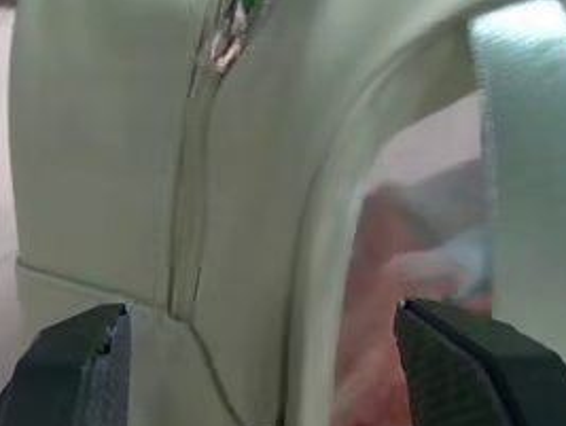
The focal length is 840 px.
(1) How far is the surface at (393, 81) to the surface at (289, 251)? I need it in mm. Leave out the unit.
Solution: 32
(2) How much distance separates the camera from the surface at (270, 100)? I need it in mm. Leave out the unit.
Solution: 141
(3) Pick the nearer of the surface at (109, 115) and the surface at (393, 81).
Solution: surface at (393, 81)
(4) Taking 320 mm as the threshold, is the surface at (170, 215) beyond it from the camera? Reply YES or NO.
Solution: NO.
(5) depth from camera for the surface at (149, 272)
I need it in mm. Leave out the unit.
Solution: 169
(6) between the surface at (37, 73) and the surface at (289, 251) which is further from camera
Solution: surface at (37, 73)
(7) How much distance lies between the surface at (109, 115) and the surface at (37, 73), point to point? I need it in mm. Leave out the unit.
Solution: 21
